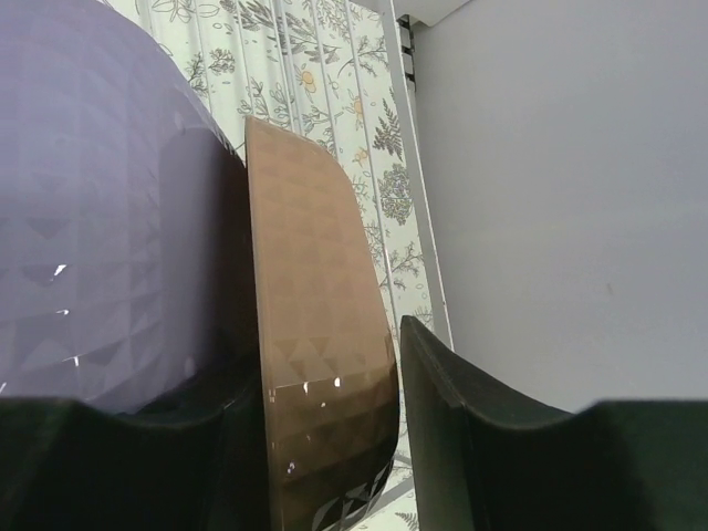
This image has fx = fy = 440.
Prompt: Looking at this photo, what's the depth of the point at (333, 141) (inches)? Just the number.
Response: 14.5

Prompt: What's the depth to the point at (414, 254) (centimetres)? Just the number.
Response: 42.7

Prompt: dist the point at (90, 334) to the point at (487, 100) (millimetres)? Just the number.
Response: 437

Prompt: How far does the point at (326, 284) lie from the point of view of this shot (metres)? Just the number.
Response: 0.114

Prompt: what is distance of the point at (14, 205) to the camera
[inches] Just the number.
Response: 2.9

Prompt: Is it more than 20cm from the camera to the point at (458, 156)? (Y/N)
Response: Y

